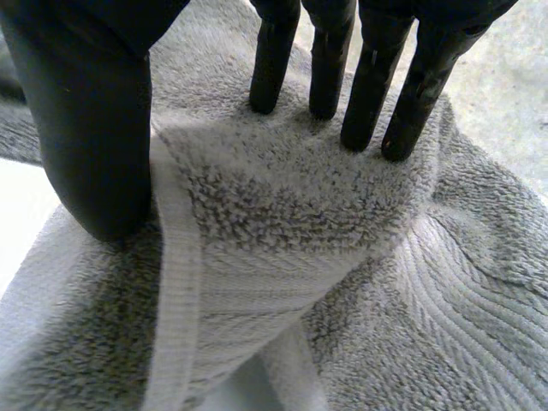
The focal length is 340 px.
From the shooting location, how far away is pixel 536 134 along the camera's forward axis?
1.978 feet

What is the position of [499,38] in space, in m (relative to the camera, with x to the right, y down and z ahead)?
(0.400, -0.287, 0.584)

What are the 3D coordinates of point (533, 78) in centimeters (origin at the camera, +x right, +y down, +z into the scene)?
(45.5, -21.6, 58.0)

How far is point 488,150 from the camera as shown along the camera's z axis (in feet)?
2.115

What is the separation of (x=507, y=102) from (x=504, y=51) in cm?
8.7

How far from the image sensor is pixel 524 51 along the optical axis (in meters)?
0.575

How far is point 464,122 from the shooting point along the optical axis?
650 millimetres

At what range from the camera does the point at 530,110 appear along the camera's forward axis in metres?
0.596

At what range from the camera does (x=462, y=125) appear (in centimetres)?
65.3

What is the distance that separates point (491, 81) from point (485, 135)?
9.8 centimetres

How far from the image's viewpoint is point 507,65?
23.25 inches

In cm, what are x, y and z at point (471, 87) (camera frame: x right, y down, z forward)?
(37.5, -21.5, 62.6)

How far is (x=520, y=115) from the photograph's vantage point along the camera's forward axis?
1.984 ft

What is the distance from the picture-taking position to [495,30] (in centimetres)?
58.4
